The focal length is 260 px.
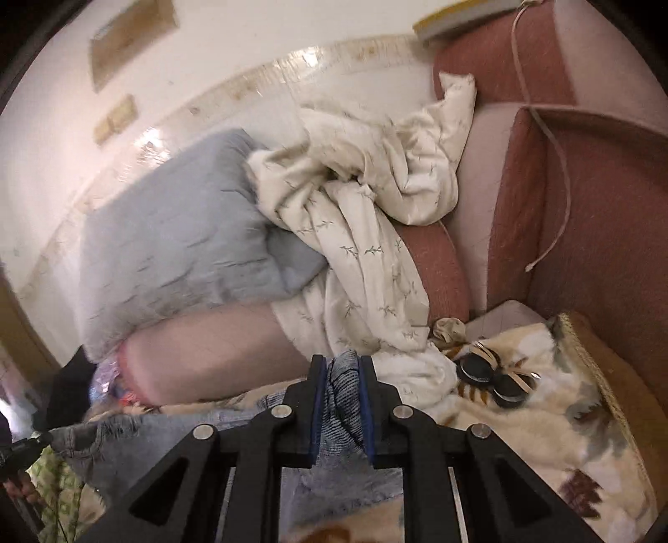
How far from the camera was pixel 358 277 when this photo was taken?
0.32 meters

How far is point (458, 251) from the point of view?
16.55 inches

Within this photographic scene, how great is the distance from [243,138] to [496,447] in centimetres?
55.7

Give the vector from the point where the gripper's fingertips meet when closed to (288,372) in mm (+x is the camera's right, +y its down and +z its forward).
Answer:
(-84, 94, 281)

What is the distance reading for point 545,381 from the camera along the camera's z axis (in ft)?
0.78

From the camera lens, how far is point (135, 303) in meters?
0.36

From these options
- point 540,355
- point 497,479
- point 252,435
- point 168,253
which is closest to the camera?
point 497,479

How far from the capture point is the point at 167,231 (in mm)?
338

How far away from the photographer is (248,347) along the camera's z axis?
0.40 metres

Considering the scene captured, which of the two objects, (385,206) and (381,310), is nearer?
(381,310)

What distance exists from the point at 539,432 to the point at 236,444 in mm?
315

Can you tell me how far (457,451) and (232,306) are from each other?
0.39 metres

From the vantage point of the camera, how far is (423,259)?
387mm

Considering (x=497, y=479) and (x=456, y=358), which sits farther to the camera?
(x=456, y=358)

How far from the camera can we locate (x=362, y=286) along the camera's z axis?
0.32 meters

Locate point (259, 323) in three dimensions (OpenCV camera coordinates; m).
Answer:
(-0.123, 0.045, 0.390)

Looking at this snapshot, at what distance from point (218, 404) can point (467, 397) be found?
41.7 cm

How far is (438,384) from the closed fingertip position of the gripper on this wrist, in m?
0.21

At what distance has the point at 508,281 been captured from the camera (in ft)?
1.29

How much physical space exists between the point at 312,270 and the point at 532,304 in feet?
1.41

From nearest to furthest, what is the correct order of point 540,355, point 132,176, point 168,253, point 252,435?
point 252,435
point 540,355
point 168,253
point 132,176

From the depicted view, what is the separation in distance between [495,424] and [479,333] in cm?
18.3

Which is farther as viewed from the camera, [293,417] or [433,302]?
[433,302]

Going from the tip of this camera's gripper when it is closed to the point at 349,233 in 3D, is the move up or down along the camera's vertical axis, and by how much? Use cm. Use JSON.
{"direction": "up", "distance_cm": 11.5}

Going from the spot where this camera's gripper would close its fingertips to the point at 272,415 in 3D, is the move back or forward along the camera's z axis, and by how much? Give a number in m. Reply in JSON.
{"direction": "back", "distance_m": 0.056}

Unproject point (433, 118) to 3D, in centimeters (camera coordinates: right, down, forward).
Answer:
(18.3, -33.6, 38.4)

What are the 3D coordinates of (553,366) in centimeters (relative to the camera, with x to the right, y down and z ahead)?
(29.2, 9.9, 24.7)
